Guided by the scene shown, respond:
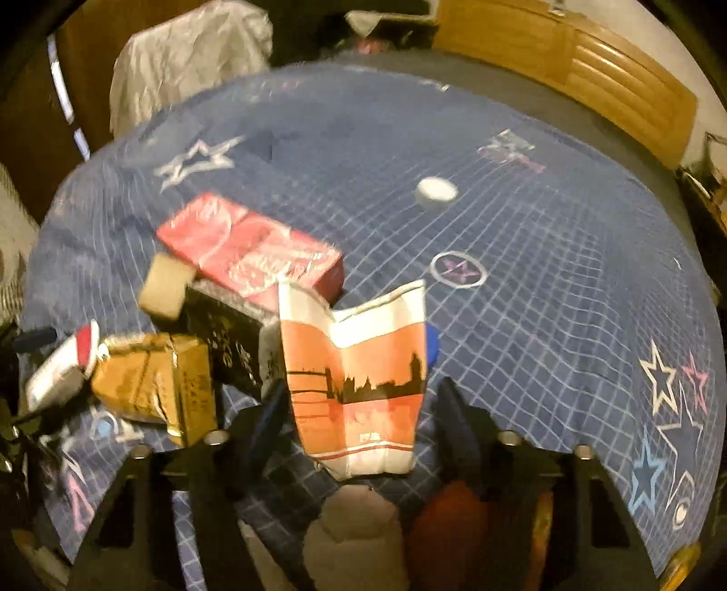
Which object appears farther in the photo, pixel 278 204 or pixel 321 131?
pixel 321 131

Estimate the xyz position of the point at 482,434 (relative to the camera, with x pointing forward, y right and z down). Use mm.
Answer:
(76, 38, 40)

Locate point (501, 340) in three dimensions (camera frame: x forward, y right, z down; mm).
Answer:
(174, 95, 21)

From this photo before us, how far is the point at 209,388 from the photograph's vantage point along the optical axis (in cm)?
13.7

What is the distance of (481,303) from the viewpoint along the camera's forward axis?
7.51 inches

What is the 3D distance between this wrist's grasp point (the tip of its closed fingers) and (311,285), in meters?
0.065

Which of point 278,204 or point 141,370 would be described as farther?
point 278,204

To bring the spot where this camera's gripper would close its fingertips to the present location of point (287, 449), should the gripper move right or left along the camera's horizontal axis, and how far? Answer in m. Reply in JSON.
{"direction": "left", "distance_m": 0.042}

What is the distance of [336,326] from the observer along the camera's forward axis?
137mm

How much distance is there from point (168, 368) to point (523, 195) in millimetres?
369

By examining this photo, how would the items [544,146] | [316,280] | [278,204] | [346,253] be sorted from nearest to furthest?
[316,280] → [346,253] → [278,204] → [544,146]

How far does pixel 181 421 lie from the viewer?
11.3 centimetres

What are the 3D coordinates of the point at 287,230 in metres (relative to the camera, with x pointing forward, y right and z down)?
(0.181, -0.051, -0.054)

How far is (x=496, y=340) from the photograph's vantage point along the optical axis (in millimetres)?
174

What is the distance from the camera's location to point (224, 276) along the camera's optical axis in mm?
156

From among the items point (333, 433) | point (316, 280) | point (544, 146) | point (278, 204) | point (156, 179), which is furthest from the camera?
point (544, 146)

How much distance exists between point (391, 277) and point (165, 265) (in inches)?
6.49

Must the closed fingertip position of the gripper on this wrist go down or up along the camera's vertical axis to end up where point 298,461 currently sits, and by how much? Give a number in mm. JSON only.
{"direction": "down", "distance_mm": 45}

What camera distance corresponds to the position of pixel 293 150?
0.310m

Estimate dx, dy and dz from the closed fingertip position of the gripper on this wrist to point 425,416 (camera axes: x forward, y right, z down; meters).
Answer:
(0.017, 0.034, 0.024)

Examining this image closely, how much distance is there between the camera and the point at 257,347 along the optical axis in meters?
0.134

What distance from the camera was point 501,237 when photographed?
22.9 centimetres

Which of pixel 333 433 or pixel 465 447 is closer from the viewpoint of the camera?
pixel 465 447

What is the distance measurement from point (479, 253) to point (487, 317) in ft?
0.204

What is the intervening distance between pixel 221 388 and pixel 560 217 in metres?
0.364

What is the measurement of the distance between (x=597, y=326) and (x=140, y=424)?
362mm

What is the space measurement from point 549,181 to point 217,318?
41.8 cm
